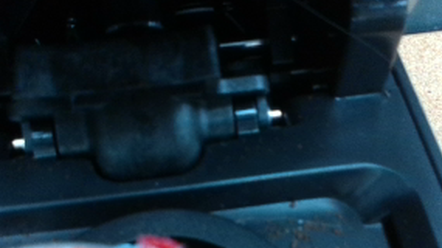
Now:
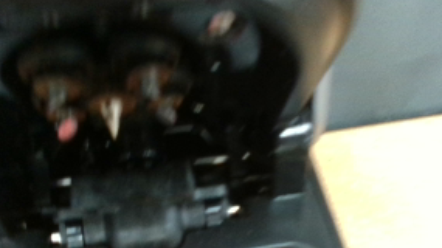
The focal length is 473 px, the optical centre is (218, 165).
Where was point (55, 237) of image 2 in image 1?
[17, 143]
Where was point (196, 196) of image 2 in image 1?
[221, 87]
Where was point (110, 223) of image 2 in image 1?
[94, 126]
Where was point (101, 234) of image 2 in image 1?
[82, 141]
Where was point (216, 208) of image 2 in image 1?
[250, 110]
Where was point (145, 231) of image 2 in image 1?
[144, 140]
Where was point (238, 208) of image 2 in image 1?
[284, 111]
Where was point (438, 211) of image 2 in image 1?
out of view
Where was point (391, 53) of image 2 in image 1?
out of view
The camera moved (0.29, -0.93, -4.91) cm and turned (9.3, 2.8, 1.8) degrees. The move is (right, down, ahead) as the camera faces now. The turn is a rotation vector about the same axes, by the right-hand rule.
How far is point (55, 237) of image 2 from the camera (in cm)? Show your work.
Match in image 1: (17, 143)
Lens distortion: small
Corrected for the turn = (17, 143) rotated by (-9.3, -2.8, -1.8) degrees = (-12, 227)
Parallax in x = -12 − 55 = -67 px
Pixels from centre = -12 − 218 = -230 px
Depth = (focal length × move right − pixels from centre × move ahead) / parallax = (473 × 0.29 − (-230) × (-4.91)) / (-67) = (137.17 − 1129.3) / (-67) = -992.13 / (-67) = 14.8 cm
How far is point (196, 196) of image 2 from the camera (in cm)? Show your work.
Match in image 1: (221, 87)
Lens distortion: small
Corrected for the turn = (221, 87) rotated by (-9.3, -2.8, -1.8) degrees = (197, 165)
Parallax in y = 165 − 196 = -31 px
Pixels from centre = 165 − 165 = 0 px
Depth = (focal length × move down − pixels from centre × move ahead) / parallax = (473 × (-0.93) − 0 × (-4.91)) / (-31) = (-439.89 − 0) / (-31) = -439.89 / (-31) = 14.2 cm
